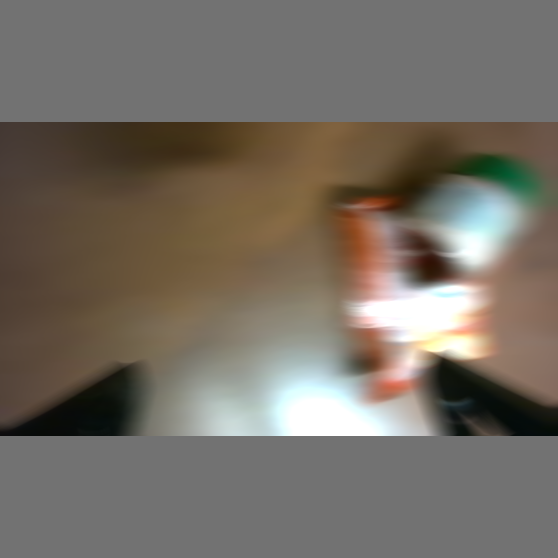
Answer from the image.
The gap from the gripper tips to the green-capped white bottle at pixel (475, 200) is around 197 mm.
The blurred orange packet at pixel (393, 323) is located 161 mm from the end effector's fingertips.
